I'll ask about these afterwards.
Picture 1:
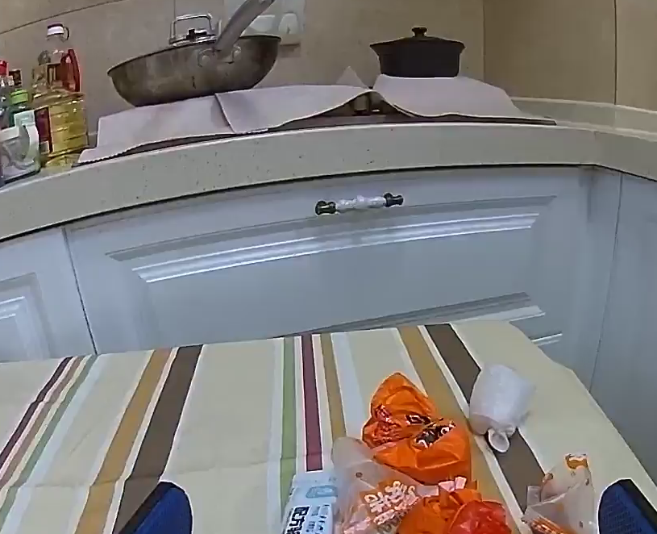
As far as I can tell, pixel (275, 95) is 72.1 cm from the camera.
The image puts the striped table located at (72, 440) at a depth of 40.3 cm.
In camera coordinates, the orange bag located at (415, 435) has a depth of 32.5 cm.
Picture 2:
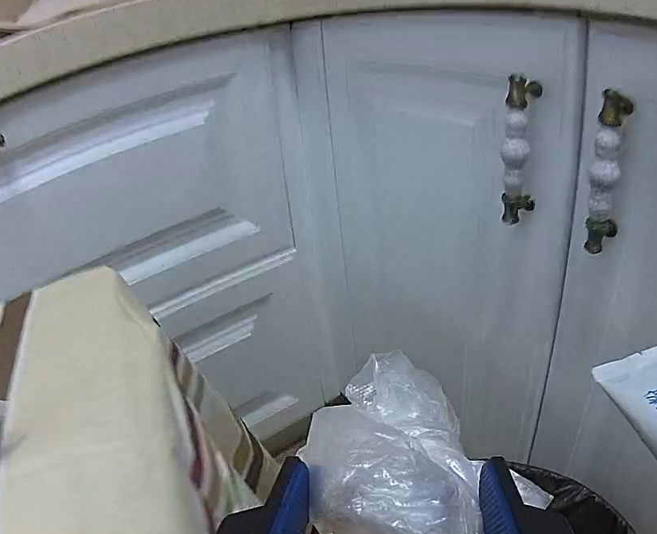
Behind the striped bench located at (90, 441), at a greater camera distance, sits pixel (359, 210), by 40.9 cm.
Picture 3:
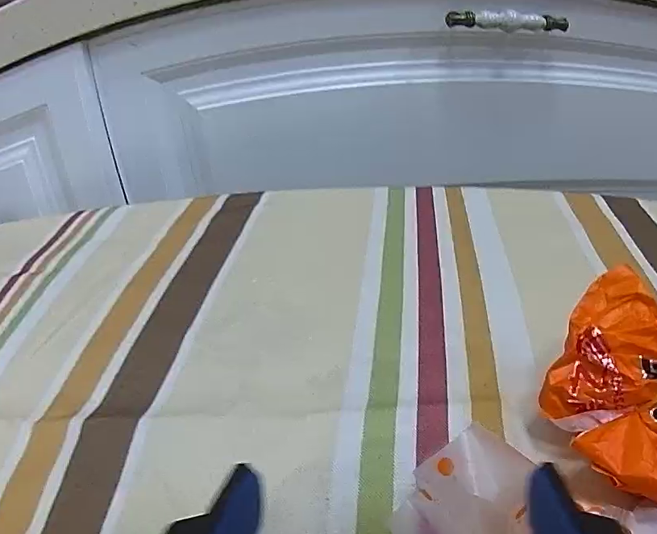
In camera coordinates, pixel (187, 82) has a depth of 44.4 cm.
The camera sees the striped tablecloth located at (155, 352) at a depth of 23.9 cm.
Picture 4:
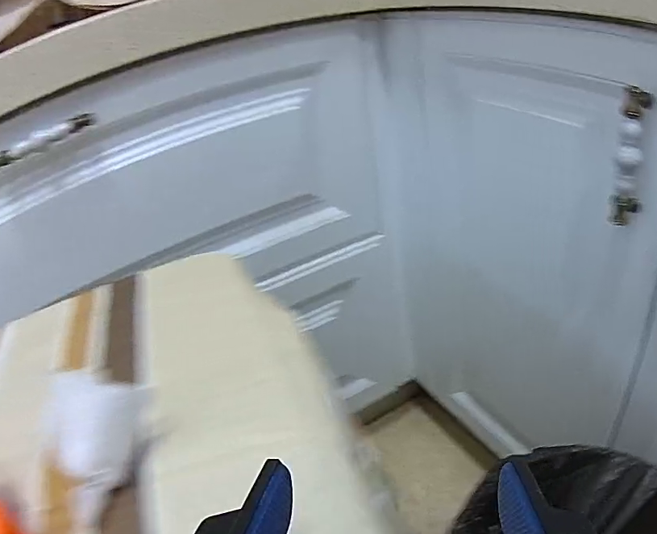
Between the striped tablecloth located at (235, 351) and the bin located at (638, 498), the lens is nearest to the striped tablecloth.
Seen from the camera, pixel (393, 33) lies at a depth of 58.0 cm.
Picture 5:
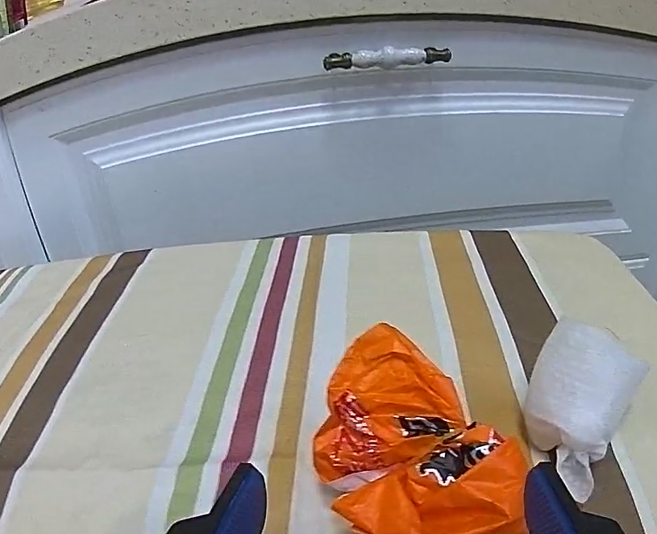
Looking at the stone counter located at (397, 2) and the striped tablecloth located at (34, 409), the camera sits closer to the striped tablecloth.
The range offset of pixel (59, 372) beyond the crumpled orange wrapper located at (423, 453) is 12.1 cm.
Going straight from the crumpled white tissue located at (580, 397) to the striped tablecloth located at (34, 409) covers 28.5 cm.
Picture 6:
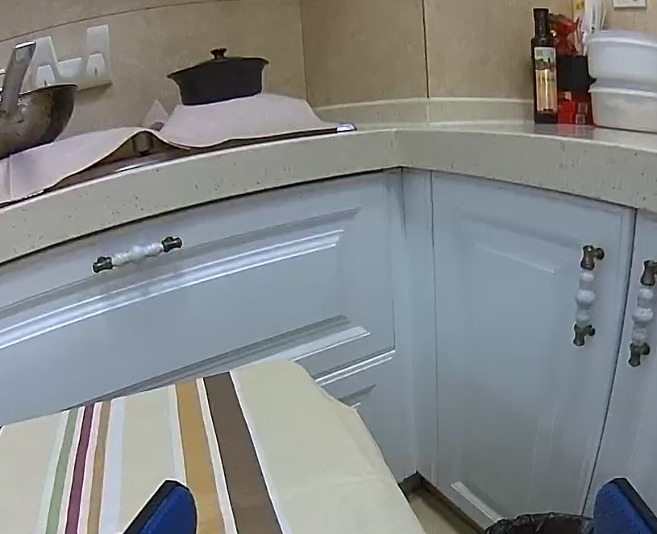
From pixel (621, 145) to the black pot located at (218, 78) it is 69.1 cm.
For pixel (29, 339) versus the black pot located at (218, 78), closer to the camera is pixel (29, 339).
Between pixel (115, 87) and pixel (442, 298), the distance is 87.3 cm.
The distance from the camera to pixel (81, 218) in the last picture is 55.3 cm.
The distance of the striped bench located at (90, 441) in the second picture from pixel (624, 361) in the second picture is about 26.1 cm.
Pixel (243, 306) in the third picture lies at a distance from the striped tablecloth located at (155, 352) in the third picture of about 5.3 cm.
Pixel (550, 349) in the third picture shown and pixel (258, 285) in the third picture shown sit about 15.8 cm from each other.
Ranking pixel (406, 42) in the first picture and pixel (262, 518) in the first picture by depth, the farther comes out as pixel (406, 42) in the first picture.
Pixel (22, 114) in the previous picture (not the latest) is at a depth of 42.6 cm.
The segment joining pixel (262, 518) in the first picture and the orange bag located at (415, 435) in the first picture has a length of 12.1 cm.
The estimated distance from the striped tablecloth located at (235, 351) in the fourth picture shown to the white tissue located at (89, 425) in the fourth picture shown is 10.2 cm.
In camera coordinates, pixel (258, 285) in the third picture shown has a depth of 27.7 cm.
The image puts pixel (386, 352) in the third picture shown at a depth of 21.7 cm.
